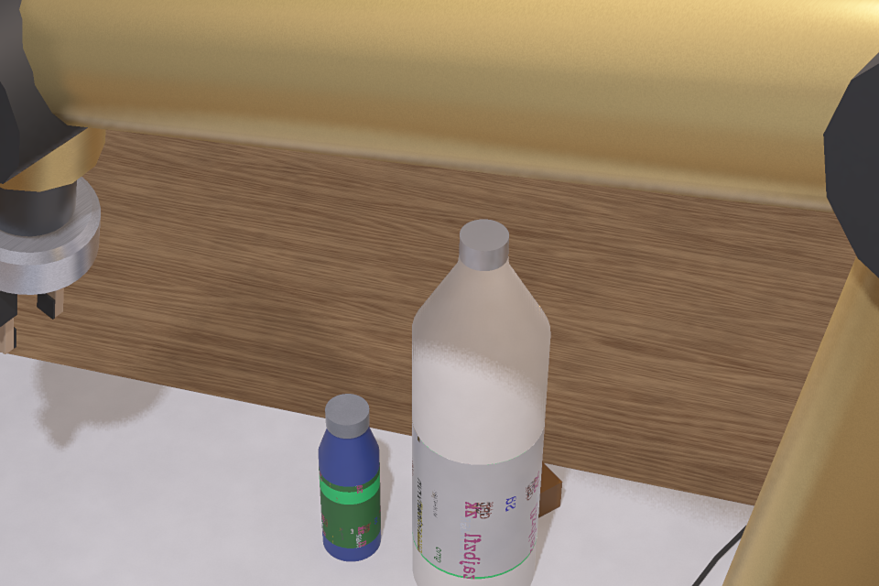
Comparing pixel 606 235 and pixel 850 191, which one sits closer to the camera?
pixel 850 191

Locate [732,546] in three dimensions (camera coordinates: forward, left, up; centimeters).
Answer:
(130.0, -21.3, -18.4)

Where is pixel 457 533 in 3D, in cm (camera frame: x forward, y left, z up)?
(119.9, -1.2, -16.1)

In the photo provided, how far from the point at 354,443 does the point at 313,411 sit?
135.6 cm

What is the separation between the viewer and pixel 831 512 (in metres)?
0.680

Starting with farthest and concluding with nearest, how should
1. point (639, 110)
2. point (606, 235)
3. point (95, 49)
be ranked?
point (606, 235) > point (95, 49) > point (639, 110)

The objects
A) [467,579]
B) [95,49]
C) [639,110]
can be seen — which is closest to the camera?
[639,110]

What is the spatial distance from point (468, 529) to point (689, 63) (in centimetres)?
63.0

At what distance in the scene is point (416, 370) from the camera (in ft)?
3.721

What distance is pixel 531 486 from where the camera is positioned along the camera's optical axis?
3.911 feet

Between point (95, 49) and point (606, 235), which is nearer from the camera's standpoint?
point (95, 49)

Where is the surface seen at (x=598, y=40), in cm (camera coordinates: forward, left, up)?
(63.9, -5.7, 9.0)

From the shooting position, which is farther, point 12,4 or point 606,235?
point 606,235

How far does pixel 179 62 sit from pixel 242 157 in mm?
2245

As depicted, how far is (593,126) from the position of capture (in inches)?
25.39

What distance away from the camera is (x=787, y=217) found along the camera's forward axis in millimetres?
2903

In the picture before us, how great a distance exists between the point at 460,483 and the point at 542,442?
2.49 inches

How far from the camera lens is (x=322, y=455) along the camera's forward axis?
123.2 cm

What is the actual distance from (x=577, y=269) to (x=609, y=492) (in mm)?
1476

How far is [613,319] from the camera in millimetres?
2718

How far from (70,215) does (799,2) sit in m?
0.519

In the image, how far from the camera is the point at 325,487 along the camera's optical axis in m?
1.247

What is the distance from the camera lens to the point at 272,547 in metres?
1.299
